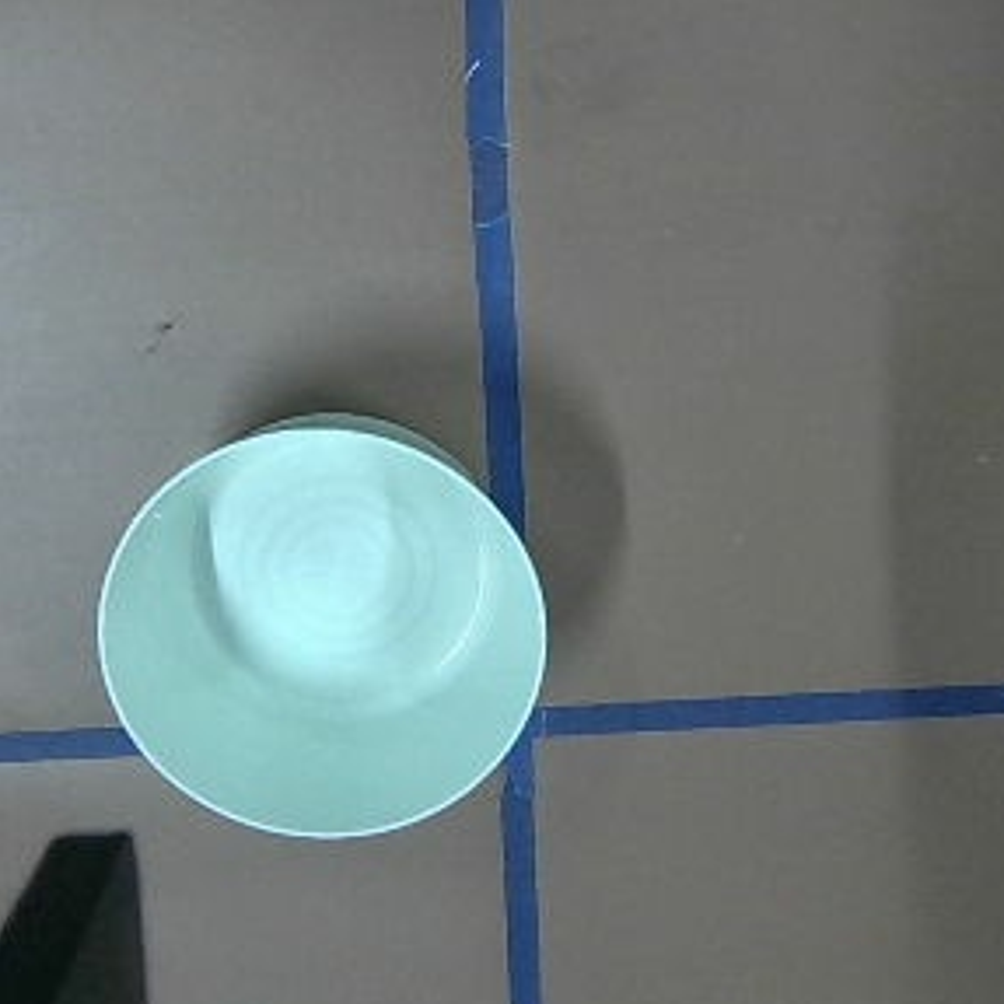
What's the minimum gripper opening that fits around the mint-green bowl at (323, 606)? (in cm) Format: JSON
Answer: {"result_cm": 11.6}
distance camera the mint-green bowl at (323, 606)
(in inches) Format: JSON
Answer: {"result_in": 18.7}
